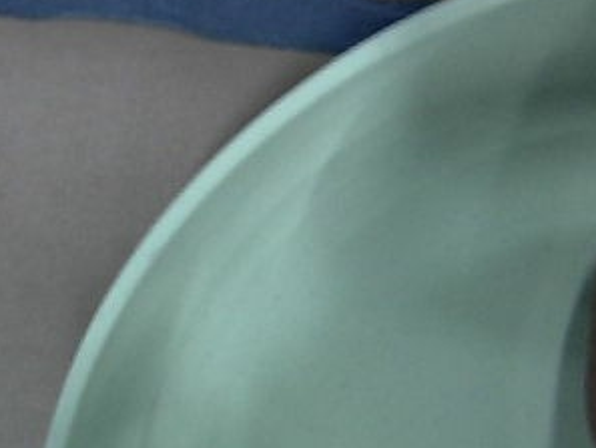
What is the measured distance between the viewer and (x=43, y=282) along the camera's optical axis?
0.16 metres

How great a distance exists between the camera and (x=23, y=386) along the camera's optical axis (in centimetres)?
16.4

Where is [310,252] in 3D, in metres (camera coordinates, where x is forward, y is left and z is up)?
(0.152, -0.002, -0.005)

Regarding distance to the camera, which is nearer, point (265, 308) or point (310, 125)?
point (310, 125)

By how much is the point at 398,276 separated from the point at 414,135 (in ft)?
0.08

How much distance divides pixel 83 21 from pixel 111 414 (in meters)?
0.06

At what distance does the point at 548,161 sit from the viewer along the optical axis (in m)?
0.15

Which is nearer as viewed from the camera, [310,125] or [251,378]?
[310,125]

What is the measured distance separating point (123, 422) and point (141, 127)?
4.8 centimetres

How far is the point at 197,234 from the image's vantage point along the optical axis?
135 mm

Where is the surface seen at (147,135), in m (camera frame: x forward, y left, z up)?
(0.154, 0.025, 0.015)

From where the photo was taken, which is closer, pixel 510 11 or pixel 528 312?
pixel 510 11

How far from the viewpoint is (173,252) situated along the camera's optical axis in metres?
0.13

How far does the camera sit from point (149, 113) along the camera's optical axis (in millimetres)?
153

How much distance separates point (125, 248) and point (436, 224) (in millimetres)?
52

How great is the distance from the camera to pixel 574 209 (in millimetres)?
156

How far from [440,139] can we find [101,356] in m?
0.06

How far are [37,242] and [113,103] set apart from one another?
2.7 cm

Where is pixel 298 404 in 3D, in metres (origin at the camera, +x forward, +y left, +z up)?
(0.161, 0.000, -0.032)

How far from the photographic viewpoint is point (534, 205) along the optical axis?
0.15 metres

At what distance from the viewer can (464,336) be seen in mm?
161
